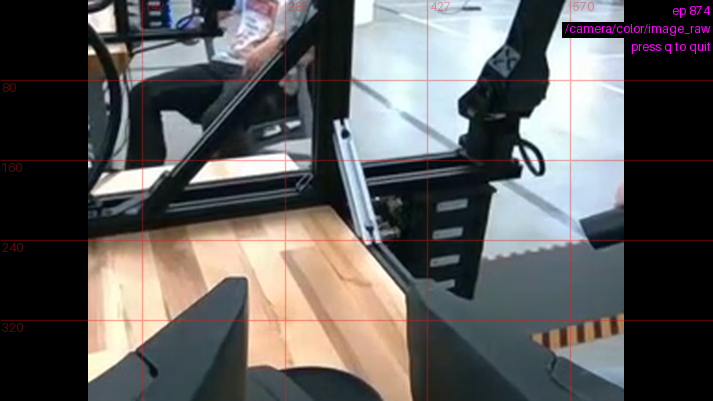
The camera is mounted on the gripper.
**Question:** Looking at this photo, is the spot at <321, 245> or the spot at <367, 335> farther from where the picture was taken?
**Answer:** Given the spot at <321, 245> and the spot at <367, 335>, the farther one from the lens is the spot at <321, 245>.

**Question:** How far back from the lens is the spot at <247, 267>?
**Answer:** Seen from the camera, the spot at <247, 267> lies at a depth of 63.0 centimetres.

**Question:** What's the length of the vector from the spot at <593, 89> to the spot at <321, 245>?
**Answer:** A straight line from the spot at <593, 89> to the spot at <321, 245> would be 442.7 centimetres long.

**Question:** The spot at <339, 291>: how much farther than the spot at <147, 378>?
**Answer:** Seen from the camera, the spot at <339, 291> lies further off than the spot at <147, 378> by about 53.7 centimetres.

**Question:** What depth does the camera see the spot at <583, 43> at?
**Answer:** Measured from the camera, the spot at <583, 43> is 558.7 centimetres away.

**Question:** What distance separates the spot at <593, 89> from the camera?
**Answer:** Relative to the camera, the spot at <593, 89> sits at a depth of 464.5 centimetres.

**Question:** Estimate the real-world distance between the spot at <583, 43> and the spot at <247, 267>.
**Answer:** Measured point to point, the spot at <583, 43> and the spot at <247, 267> are 558.6 centimetres apart.

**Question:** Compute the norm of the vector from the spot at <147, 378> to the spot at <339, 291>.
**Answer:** A straight line from the spot at <147, 378> to the spot at <339, 291> would be 54.2 centimetres long.

